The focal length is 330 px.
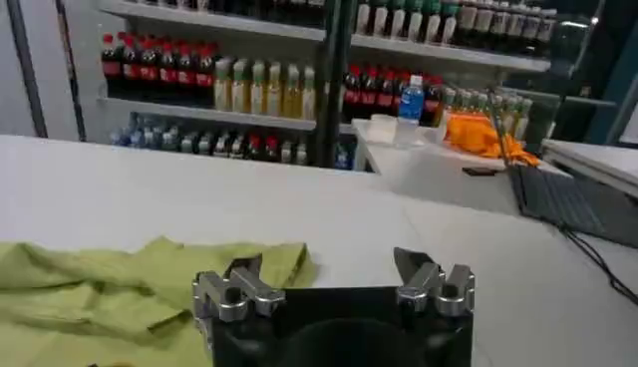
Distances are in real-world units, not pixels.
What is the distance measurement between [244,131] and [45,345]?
1399 mm

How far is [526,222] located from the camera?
609 mm

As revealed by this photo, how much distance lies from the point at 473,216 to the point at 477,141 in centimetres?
48.6

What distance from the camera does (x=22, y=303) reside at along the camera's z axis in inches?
11.88

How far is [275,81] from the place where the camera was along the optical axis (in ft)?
4.443

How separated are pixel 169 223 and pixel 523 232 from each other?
574mm

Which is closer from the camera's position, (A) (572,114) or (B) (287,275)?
(B) (287,275)

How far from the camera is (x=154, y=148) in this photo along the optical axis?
139.5 cm

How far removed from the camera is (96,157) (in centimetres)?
63.6

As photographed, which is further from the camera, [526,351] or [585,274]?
[585,274]

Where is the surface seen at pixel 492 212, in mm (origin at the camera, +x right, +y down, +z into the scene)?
(329, 44, 634)

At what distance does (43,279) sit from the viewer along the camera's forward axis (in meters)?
0.326

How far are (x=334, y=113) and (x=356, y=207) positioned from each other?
80.3cm

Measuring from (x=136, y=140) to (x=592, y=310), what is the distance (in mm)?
1551

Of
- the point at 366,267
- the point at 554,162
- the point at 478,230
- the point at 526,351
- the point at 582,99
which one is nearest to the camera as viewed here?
the point at 526,351

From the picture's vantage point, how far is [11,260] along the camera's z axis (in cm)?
32.3

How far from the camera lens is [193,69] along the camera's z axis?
4.321ft

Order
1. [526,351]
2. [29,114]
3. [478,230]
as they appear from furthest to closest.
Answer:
[29,114], [478,230], [526,351]

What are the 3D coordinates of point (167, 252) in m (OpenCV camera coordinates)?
(-0.174, 0.070, 0.368)

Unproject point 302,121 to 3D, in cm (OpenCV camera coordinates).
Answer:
(-8.6, -28.9, 139.4)

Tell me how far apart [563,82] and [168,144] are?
1699mm

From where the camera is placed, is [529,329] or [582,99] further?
[582,99]

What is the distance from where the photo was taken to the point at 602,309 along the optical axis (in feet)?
1.322
